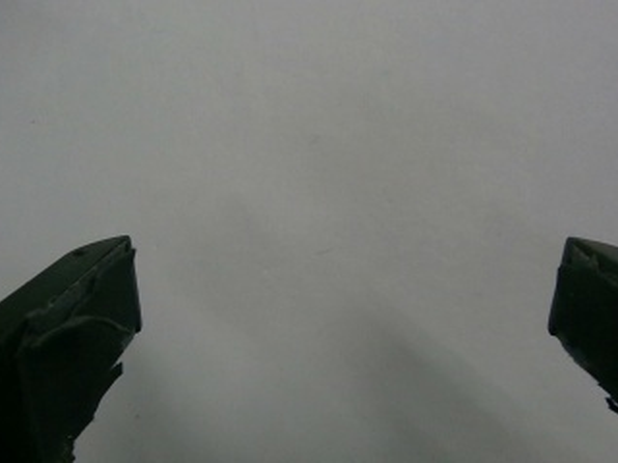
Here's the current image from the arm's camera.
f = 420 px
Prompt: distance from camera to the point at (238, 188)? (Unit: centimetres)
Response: 17.4 centimetres

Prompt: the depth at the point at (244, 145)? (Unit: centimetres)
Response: 18.3 centimetres

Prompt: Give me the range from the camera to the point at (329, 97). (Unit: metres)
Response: 0.191 metres

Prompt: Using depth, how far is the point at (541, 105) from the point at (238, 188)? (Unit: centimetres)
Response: 13.4 centimetres

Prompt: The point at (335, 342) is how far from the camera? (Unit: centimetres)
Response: 14.5 centimetres

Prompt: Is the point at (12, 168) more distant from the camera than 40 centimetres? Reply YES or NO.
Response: NO

